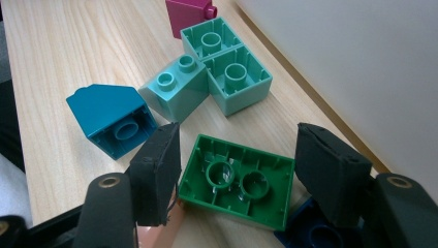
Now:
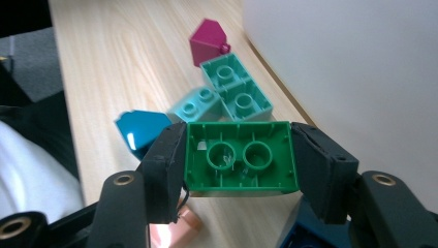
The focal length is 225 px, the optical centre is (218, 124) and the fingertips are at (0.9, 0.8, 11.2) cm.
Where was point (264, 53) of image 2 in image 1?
[258, 17]
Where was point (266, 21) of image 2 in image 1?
out of view
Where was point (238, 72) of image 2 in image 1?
[226, 40]
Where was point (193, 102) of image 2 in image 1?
[171, 72]
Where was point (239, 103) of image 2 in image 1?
[229, 75]
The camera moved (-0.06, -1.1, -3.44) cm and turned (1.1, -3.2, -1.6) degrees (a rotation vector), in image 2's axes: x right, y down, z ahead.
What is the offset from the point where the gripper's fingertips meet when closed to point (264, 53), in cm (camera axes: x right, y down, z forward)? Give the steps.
Match in image 1: (258, 17)
Lens distortion: small
Without the rotation = (258, 17) rotated by (-1.1, 3.2, 1.6) degrees = (274, 22)
Shift in y = 22 - 53 = -31 px
Pixels from centre = 22 - 124 = -102 px
Depth = (focal length × move down - pixels from centre × move ahead) / shift = (225 × (-1.1) - (-102) × (-3.44)) / (-31) = (-247.5 - 350.88) / (-31) = -598.38 / (-31) = 19.3 cm
Right of the camera = (x - centre x) × depth / focal length = (264 - 218) × 19.3 / 225 = 3.9 cm
Down from the camera = (y - centre y) × depth / focal length = (53 - 124) × 19.3 / 225 = -6.1 cm
Offset = (right, down, depth) - fingertips = (3.9, -6.1, 19.3) - (0.9, 0.8, 11.2) = (3.0, -6.9, 8.1) cm
Between the fingers? no
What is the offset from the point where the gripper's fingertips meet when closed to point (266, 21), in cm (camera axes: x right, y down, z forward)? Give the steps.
Match in image 1: out of view, so can't triangulate
Estimated depth ≈ 17.3 cm
Right of the camera = (x - centre x) × depth / focal length = (266 - 218) × 17.3 / 225 = 3.7 cm
Down from the camera = (y - centre y) × depth / focal length = (21 - 124) × 17.3 / 225 = -7.9 cm
Offset = (right, down, depth) - fingertips = (3.7, -7.9, 17.3) - (0.9, 0.8, 11.2) = (2.8, -8.7, 6.1) cm
Between the fingers? no
